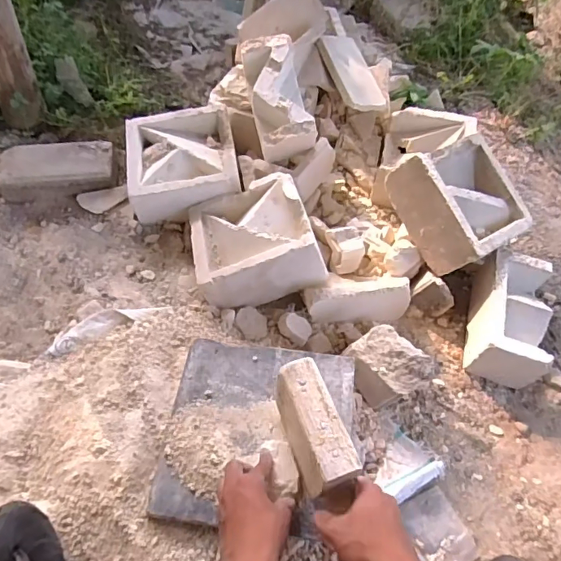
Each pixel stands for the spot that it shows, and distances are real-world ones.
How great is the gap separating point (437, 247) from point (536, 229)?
0.985 feet

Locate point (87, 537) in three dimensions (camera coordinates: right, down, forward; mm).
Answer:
(-227, 303, 567)

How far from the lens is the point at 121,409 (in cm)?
65.0

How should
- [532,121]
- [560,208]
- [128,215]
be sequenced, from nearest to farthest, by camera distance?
[128,215] → [560,208] → [532,121]

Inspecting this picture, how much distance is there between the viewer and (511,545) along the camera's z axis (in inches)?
25.53

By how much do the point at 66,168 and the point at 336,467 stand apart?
29.42 inches

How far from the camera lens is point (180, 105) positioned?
114.8 centimetres

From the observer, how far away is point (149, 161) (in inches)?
36.17

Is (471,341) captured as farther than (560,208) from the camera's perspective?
No

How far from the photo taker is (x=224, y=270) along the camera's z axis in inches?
30.32

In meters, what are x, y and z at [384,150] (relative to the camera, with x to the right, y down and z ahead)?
(0.234, -0.292, 1.079)

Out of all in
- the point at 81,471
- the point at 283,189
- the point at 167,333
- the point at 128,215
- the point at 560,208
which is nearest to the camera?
the point at 81,471

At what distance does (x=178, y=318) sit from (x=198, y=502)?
0.292 meters

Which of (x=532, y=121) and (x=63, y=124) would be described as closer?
(x=63, y=124)

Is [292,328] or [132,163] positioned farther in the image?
[132,163]

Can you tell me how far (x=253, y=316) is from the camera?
2.620ft

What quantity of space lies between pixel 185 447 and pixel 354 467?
22.6 cm

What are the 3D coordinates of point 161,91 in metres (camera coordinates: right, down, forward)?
(-0.290, -0.460, 1.175)

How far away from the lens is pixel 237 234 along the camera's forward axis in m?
0.832

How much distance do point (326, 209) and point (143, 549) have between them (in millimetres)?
677

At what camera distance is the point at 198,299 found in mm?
828

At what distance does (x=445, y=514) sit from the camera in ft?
2.179

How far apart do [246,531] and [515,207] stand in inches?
28.04
